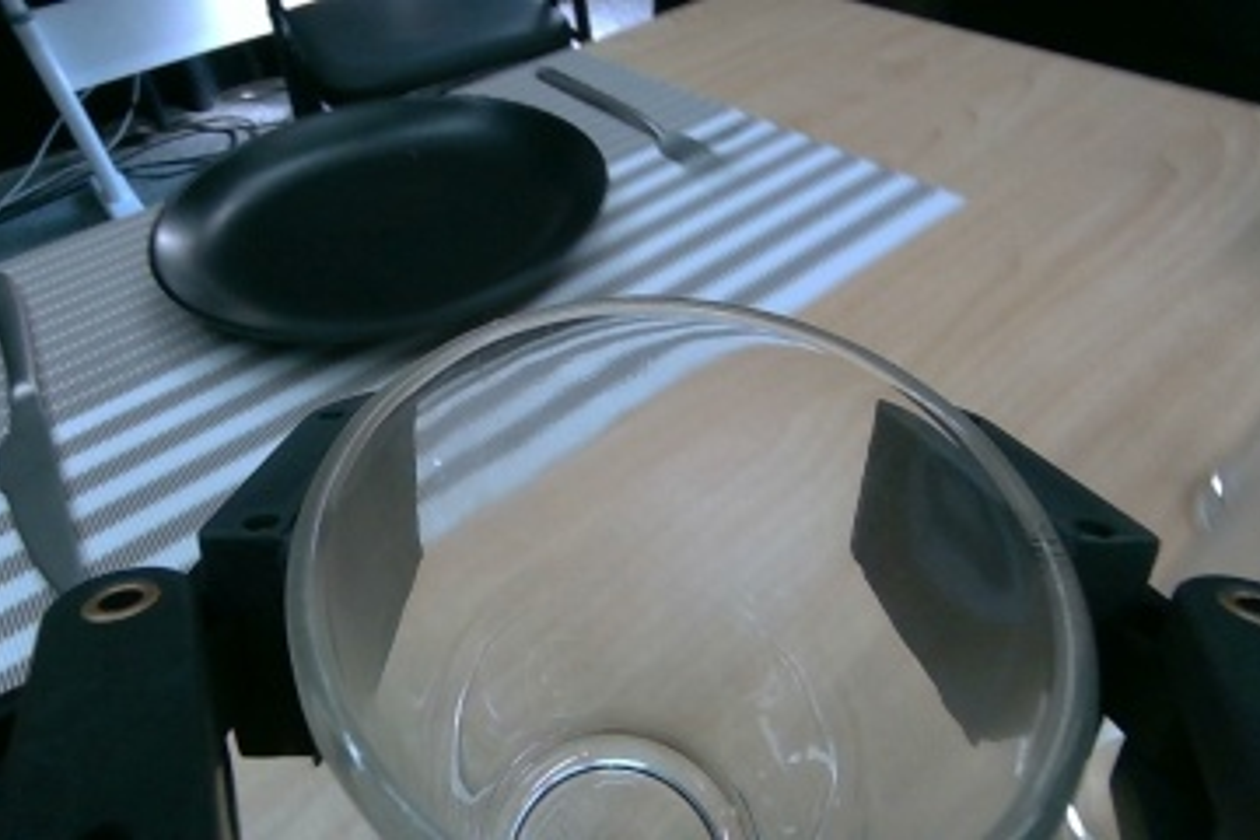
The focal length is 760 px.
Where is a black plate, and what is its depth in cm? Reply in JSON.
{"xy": [383, 222], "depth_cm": 37.3}
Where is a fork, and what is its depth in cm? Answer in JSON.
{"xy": [677, 145], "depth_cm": 42.3}
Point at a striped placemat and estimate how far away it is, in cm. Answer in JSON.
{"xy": [176, 400], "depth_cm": 30.6}
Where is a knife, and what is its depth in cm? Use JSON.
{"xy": [29, 474], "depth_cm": 27.8}
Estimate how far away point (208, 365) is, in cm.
32.0
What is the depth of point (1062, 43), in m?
0.55
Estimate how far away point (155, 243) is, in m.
0.34
